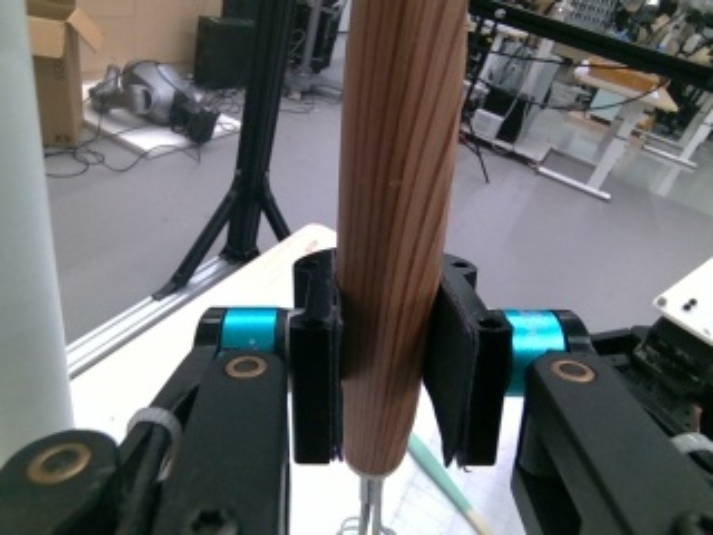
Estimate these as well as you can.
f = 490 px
How far is the spot at 246,386 from where the picture was taken? I need it in feet. Leave out the unit. 0.2
How far is the spot at 132,228 from where the picture was taken? I need it in feet. Leave out the unit. 5.6
How far is the spot at 674,148 from where the picture was taken? I need it in feet. Leave out the unit. 14.7
How far is the spot at 217,50 from where the picture was taken? I need it in feet. Leave out the unit. 9.6
How far is the spot at 197,261 from where the picture was taken? I need it in feet. Leave out the unit. 5.1
How much is the distance from the spot at 217,50 to the spot at 197,261? I need it in feet. Leave out the unit. 6.4
